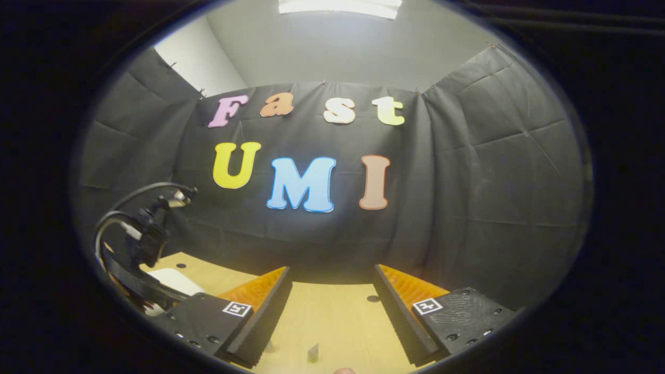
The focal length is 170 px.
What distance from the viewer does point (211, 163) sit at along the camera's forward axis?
78.2 cm

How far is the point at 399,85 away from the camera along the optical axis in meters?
1.74

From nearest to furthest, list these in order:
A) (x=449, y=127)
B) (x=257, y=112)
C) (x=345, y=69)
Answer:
(x=449, y=127), (x=257, y=112), (x=345, y=69)

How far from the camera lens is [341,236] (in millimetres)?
717

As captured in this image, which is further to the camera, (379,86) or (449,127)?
(379,86)

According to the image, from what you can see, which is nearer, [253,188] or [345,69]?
[253,188]

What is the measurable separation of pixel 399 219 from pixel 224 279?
853mm

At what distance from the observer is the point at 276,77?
6.220 feet

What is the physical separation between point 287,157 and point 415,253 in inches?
32.32

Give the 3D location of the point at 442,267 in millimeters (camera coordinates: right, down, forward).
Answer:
(472, 390, 522)

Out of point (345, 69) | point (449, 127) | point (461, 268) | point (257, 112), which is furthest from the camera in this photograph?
point (345, 69)

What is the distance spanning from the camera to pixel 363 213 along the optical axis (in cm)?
73.6

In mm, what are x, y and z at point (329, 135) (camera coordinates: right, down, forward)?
(-15, -300, 816)

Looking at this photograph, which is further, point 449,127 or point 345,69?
point 345,69

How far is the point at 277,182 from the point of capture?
76.4 cm

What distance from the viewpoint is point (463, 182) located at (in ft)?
1.78

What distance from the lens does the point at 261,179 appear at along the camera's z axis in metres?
0.77

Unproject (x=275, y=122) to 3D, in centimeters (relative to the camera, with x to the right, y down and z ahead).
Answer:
(-31.9, -41.4, 84.0)

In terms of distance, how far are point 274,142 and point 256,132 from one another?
0.15 meters

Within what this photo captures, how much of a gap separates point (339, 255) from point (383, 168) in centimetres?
50.7

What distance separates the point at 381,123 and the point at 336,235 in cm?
70.2

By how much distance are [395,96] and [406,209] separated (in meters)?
0.81

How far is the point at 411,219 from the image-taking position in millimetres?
705
